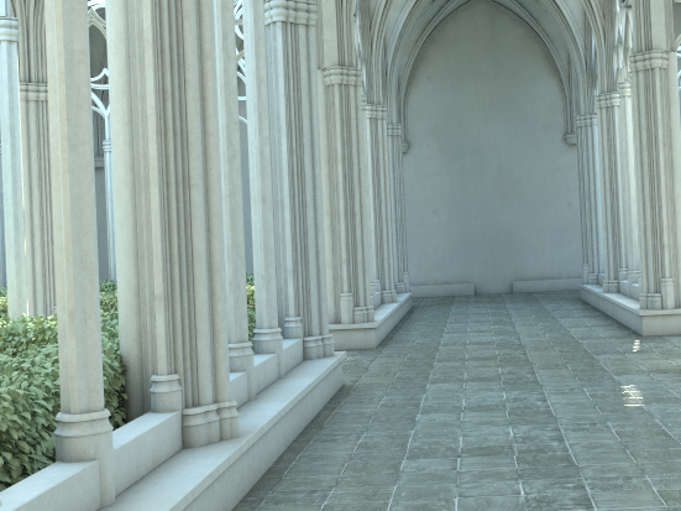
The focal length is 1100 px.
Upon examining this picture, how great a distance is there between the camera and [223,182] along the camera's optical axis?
28.2 ft

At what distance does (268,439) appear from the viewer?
779 centimetres

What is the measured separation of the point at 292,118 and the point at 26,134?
21.5ft

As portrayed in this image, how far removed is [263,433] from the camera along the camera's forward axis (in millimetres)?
7398

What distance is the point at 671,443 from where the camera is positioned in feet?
25.1

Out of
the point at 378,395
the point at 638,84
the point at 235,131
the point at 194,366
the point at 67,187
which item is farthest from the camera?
the point at 638,84

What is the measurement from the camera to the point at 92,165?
536 centimetres

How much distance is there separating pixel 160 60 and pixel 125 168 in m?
0.71

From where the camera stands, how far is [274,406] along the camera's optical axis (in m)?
8.21

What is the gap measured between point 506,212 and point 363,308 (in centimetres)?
1311

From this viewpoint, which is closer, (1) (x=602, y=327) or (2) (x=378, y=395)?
(2) (x=378, y=395)

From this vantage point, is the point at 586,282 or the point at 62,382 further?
the point at 586,282

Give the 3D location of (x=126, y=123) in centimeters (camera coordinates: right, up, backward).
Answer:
(-131, 82, -690)

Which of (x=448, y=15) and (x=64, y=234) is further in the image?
(x=448, y=15)

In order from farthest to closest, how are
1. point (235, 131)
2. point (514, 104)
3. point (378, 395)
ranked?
point (514, 104) → point (378, 395) → point (235, 131)

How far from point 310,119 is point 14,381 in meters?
6.15

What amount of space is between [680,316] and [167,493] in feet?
36.8

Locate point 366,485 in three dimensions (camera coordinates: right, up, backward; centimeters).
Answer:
(17, -145, -700)

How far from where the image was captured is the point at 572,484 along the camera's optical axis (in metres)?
6.63

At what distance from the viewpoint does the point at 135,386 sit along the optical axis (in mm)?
6925

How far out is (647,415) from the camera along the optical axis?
8.88 m

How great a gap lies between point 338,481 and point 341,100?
9462mm

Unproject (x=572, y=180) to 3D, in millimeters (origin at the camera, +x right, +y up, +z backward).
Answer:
(6049, 1963, -28118)
